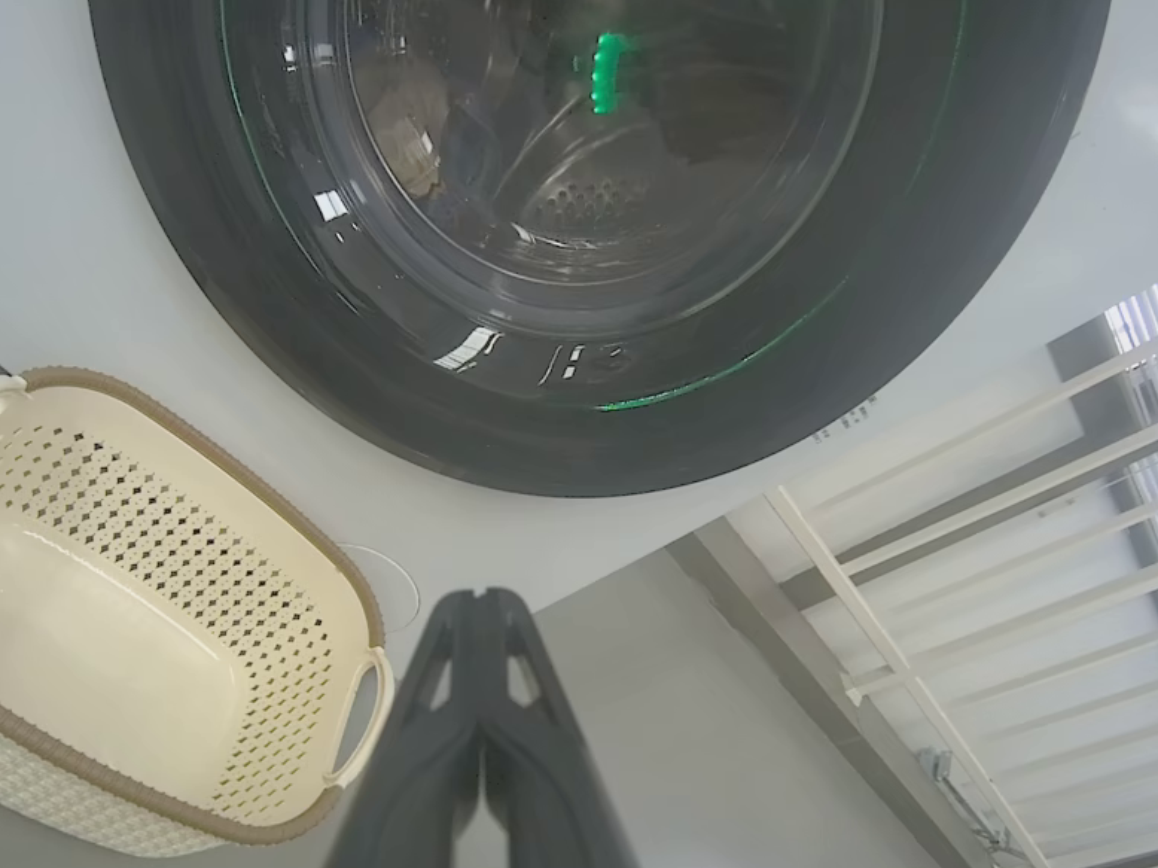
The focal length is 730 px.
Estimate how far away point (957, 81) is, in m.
0.32
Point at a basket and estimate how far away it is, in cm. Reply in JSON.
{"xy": [106, 633], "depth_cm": 50.8}
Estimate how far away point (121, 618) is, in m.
0.52
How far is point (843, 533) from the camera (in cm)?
153.0
